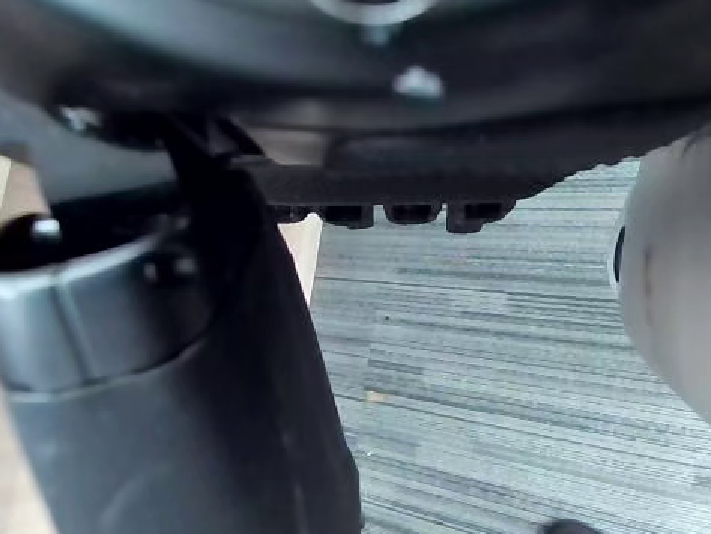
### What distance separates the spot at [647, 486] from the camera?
49.8cm

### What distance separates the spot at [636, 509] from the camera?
49.8cm

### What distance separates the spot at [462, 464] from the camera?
57.6cm

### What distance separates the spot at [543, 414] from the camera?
55.1cm

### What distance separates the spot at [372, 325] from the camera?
65.8cm

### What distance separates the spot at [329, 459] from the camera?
5.4cm

